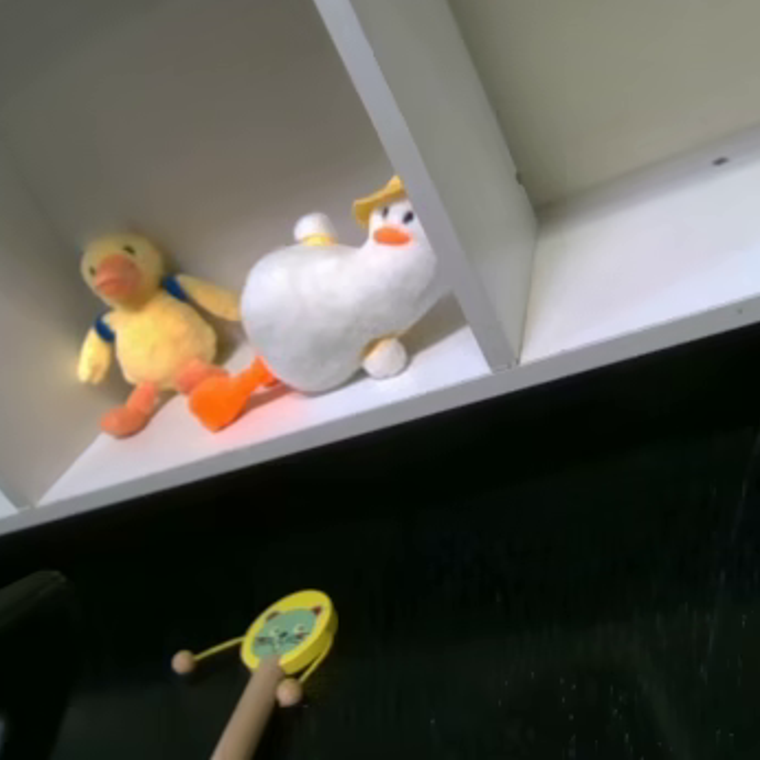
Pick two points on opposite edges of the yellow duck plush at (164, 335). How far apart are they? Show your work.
True size ~ 8.6 cm
Edge pixels: (88, 332), (213, 337)
Apparent size = sqrt((213 - 88)**2 + (337 - 332)**2) = 125 px
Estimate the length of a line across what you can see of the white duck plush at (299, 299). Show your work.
True size ~ 7.3 cm
Edge pixels: (279, 251), (336, 385)
Apparent size = sqrt((336 - 279)**2 + (385 - 251)**2) = 146 px
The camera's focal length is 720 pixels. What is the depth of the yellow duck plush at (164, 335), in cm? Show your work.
Depth = focal length * true size / apparent size = 720 * 8.6 / 125 = 49.5 cm
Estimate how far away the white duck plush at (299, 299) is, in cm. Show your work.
Depth = focal length * true size / apparent size = 720 * 7.3 / 146 = 36.0 cm
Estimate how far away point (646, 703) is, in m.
0.256
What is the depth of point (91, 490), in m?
0.416
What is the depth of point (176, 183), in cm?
48.2
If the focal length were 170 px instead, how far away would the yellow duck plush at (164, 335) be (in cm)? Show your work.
Depth = focal length * true size / apparent size = 170 * 8.6 / 125 = 11.7 cm
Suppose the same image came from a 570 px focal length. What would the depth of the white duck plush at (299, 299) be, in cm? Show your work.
Depth = focal length * true size / apparent size = 570 * 7.3 / 146 = 28.5 cm
